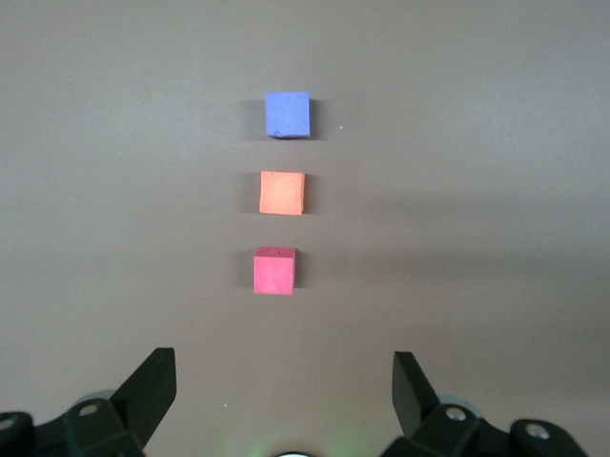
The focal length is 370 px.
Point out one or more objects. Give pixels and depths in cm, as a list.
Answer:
- pinkish-red cube [274, 270]: 56.6 cm
- purple cube [288, 115]: 51.8 cm
- orange block [282, 191]: 54.5 cm

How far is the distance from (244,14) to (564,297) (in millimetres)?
693

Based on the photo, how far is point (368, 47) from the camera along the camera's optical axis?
552 millimetres

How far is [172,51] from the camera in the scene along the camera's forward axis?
557 mm

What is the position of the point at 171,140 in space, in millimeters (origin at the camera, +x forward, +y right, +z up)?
(584, -217, 146)

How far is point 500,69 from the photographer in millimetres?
555

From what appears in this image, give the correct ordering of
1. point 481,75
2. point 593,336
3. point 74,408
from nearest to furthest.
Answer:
point 74,408, point 481,75, point 593,336

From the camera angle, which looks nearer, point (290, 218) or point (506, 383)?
point (290, 218)

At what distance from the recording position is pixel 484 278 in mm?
620

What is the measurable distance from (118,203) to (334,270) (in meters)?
0.374

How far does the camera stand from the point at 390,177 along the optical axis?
1.936 ft

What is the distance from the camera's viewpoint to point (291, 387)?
668 mm

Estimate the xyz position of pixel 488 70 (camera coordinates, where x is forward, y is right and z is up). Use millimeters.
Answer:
(555, 273, 245)

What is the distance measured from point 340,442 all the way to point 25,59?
0.835m

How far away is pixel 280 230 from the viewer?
61.1cm

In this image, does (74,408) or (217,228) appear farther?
(217,228)

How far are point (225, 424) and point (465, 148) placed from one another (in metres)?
0.644

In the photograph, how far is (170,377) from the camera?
148mm
